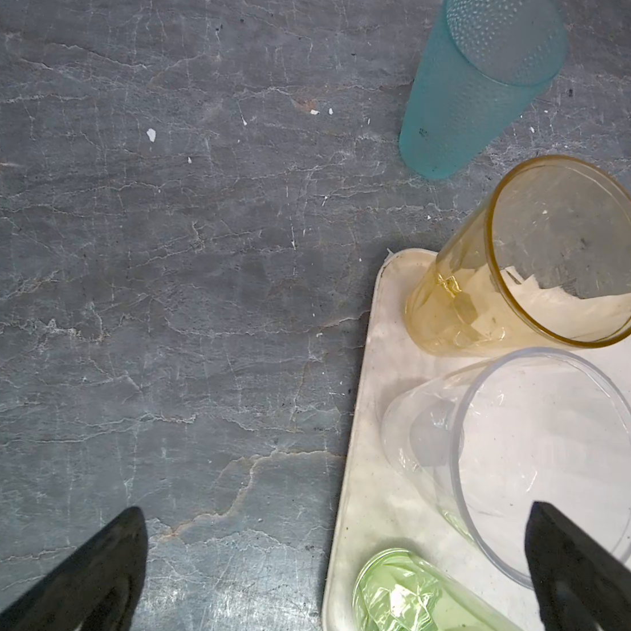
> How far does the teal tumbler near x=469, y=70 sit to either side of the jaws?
75 millimetres to the right
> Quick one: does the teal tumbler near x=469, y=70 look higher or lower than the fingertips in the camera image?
higher
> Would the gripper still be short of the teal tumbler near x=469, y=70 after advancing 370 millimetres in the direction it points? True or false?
false
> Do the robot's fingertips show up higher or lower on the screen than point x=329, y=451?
lower
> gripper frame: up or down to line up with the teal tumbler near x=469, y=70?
up
